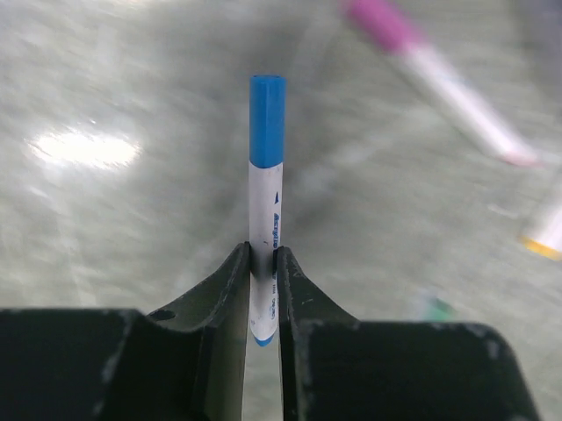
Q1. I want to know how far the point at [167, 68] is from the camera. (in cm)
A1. 12.9 centimeters

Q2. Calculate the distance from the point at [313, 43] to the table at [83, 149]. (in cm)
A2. 10.1 centimeters

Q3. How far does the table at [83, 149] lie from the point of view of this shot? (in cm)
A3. 13.6 centimeters

